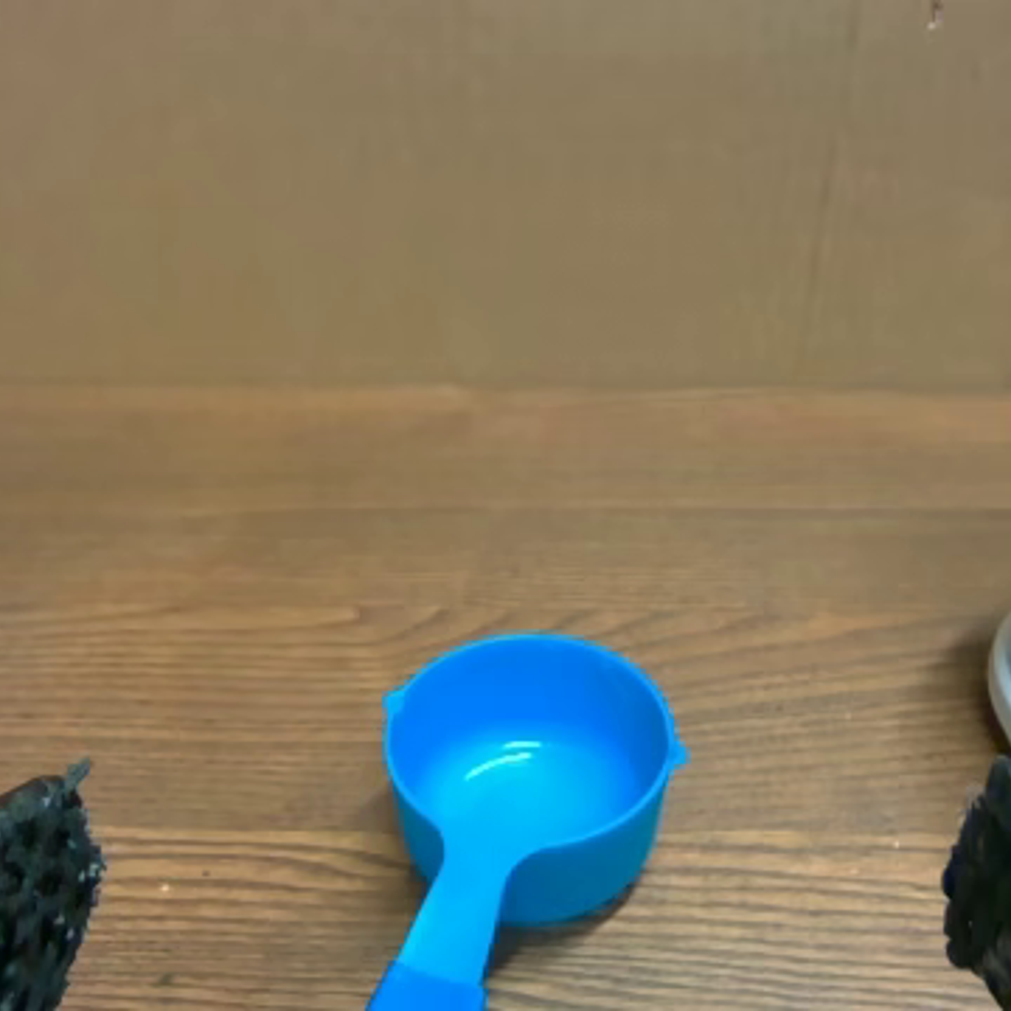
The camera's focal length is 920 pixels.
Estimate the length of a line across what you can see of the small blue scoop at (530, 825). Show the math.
Real size ≈ 7.0 cm
Edge pixels: (403, 819), (655, 831)
Apparent size = √((655 − 403)² + (831 − 819)²) = 252 px
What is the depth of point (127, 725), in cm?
33.9
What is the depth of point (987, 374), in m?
0.61
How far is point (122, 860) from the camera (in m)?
0.29
